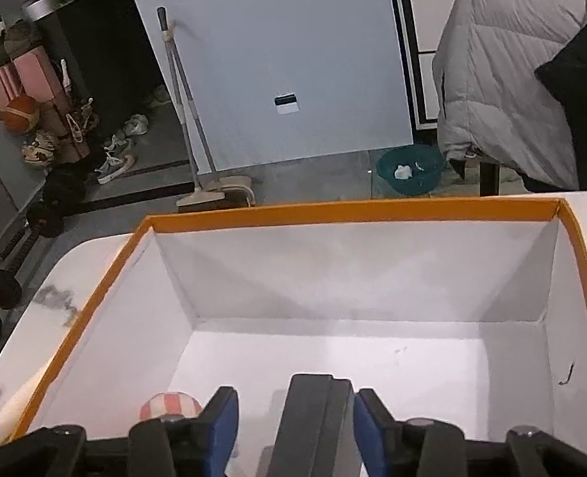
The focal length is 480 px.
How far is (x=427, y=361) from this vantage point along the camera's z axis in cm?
32.7

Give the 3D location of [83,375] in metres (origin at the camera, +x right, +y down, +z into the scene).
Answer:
(-0.133, 0.084, 0.273)

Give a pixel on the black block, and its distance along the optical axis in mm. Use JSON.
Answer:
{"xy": [308, 446], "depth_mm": 220}

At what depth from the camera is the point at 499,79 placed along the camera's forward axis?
723 mm

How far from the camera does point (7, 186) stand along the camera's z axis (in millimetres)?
2300

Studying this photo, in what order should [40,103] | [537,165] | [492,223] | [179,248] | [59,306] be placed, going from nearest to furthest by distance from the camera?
[492,223]
[179,248]
[59,306]
[537,165]
[40,103]

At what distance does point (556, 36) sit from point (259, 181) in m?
1.485

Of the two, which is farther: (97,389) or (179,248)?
(179,248)

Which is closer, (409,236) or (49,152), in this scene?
(409,236)

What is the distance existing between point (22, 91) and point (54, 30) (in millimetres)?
396

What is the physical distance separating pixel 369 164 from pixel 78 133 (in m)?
1.675

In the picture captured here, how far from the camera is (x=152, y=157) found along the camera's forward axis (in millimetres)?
2568

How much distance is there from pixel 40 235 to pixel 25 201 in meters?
0.364

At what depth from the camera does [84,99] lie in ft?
8.468

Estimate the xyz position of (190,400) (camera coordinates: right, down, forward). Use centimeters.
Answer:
(-6.9, 10.6, 30.1)

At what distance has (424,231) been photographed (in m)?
0.299

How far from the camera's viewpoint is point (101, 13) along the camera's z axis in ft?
8.880

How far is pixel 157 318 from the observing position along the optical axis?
0.357 meters

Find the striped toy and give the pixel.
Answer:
(172, 404)
